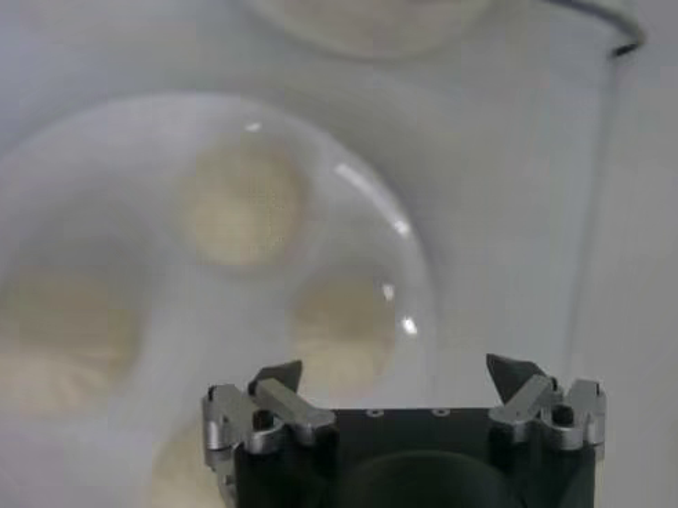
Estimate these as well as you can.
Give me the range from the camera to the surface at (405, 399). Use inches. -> 14.3 inches.
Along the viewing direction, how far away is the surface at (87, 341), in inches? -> 11.6 inches.
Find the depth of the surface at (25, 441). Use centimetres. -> 27.9 centimetres.
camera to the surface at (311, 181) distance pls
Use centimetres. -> 34.1 centimetres.
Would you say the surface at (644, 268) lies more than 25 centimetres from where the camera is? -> Yes.
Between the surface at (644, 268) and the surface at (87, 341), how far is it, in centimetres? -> 43.0 centimetres.
